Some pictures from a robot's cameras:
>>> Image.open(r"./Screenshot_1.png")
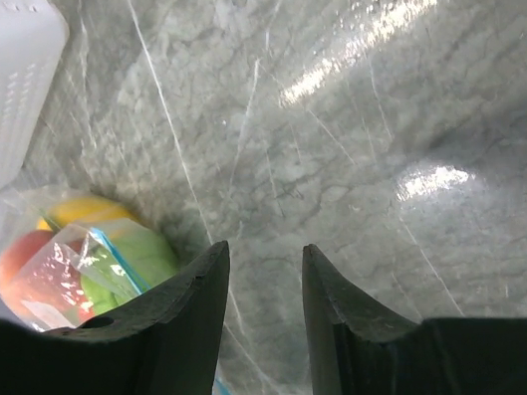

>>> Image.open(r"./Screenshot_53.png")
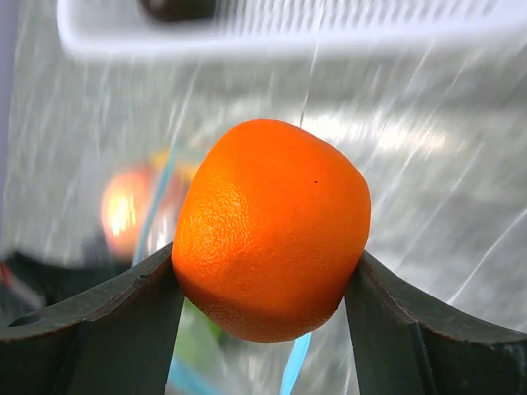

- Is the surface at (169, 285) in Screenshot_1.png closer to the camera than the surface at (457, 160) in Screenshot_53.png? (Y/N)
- Y
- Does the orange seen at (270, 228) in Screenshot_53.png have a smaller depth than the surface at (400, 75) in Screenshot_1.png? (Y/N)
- Y
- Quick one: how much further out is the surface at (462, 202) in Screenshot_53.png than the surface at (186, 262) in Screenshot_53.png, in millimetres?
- about 123 millimetres
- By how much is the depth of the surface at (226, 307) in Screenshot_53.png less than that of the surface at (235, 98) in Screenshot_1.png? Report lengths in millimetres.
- 92 millimetres
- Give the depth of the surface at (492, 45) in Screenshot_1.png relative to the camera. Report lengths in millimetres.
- about 128 millimetres
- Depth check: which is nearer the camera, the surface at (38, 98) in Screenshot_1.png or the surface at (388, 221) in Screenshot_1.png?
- the surface at (388, 221) in Screenshot_1.png
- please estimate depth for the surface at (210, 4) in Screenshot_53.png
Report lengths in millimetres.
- about 322 millimetres
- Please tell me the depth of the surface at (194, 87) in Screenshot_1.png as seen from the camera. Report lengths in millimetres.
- about 227 millimetres
